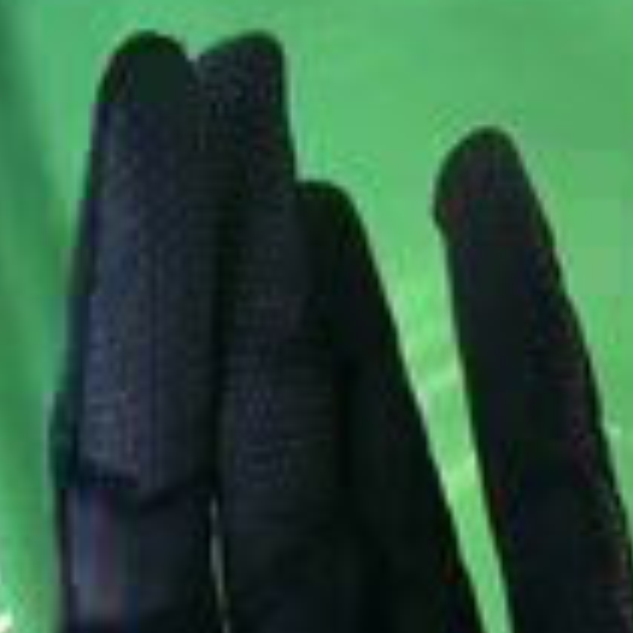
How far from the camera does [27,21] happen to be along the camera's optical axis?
128.6 centimetres

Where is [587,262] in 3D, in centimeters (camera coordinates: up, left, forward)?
(5.8, -49.7, 119.4)

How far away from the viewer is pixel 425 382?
4.192 ft

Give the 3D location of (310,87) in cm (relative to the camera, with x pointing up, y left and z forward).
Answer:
(23.1, 0.5, 126.2)

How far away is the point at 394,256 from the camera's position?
1266 millimetres

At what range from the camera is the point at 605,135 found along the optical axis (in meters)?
1.158

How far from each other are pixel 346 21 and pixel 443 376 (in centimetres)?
40.4

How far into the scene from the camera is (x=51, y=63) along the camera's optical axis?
129.1 centimetres

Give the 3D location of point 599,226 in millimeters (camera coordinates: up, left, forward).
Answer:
(95, -514, 1181)

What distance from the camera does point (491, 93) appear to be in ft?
3.937

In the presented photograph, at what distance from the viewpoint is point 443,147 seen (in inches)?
48.45

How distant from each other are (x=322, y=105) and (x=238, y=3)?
0.580 ft

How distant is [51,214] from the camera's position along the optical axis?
4.274 ft

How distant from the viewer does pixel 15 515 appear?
1.315 metres
